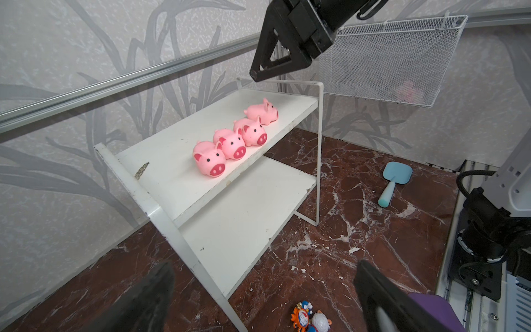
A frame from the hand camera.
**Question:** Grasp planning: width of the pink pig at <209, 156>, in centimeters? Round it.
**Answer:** 3

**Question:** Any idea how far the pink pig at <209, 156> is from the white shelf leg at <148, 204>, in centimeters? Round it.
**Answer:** 7

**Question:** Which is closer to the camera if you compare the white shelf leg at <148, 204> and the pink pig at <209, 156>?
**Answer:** white shelf leg

